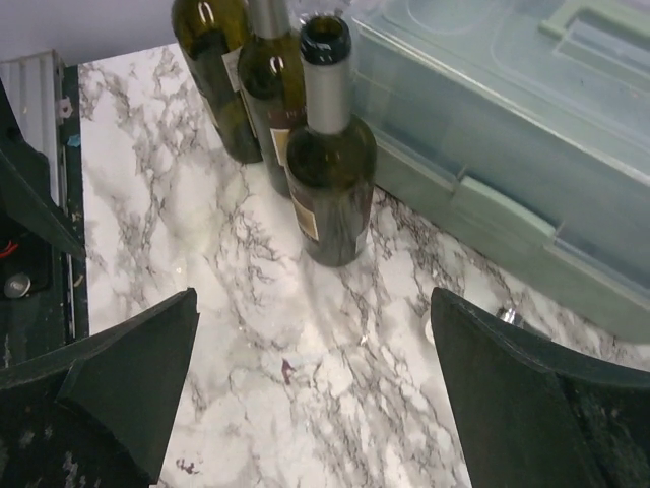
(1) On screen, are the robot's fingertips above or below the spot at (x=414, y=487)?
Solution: Above.
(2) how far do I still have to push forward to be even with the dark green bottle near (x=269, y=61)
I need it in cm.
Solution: About 23.5cm.
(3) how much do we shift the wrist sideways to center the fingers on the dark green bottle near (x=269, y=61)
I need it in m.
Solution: 0.040m to the left.
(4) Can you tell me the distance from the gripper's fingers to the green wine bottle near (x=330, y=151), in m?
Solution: About 0.155m.
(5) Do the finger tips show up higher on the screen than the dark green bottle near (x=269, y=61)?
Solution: No.
